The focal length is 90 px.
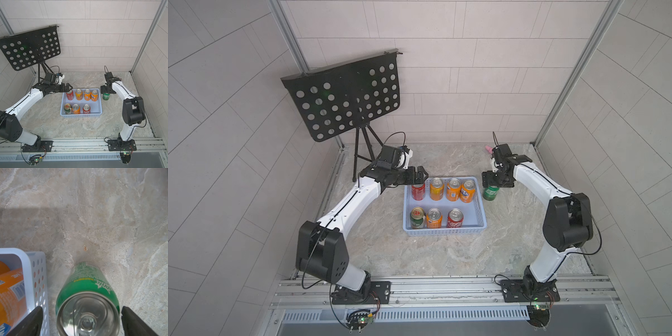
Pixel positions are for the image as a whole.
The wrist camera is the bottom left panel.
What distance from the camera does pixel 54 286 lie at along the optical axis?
0.193 meters

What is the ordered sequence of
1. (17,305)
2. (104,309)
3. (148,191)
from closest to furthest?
(104,309), (17,305), (148,191)

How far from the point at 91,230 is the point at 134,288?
0.458ft

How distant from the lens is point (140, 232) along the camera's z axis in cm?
18.3

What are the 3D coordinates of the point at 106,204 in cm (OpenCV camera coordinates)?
(4.2, -8.1, 18.1)

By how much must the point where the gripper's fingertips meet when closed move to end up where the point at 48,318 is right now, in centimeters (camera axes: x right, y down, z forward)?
(-7.5, 7.9, 10.5)

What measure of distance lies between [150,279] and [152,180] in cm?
16.9

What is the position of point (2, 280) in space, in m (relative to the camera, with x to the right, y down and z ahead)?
(-0.101, 0.033, 0.113)

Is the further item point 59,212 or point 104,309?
point 59,212

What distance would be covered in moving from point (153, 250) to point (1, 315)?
0.801 ft

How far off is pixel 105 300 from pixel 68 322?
37 millimetres

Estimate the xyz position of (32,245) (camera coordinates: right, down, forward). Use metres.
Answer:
(-0.103, -0.012, 0.188)

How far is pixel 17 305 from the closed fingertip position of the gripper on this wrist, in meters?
0.078

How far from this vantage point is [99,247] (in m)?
0.187

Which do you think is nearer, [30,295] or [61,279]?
[30,295]

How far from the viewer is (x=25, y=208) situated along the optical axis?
18.4 centimetres

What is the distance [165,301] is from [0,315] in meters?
0.274

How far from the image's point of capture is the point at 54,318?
0.197m

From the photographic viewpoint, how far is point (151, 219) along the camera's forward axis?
181mm

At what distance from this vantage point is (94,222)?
183 mm

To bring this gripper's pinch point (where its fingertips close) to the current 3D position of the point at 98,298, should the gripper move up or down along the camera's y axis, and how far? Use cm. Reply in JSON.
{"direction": "up", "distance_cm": 1.8}

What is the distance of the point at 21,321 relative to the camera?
0.222ft

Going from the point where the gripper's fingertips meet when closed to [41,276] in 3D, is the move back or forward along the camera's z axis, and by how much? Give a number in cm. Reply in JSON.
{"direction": "forward", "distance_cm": 6.4}

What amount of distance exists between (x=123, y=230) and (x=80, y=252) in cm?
9.2

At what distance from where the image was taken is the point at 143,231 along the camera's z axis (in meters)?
0.183

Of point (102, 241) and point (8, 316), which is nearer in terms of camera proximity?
point (8, 316)

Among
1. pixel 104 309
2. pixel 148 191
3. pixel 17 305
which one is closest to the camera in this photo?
pixel 104 309
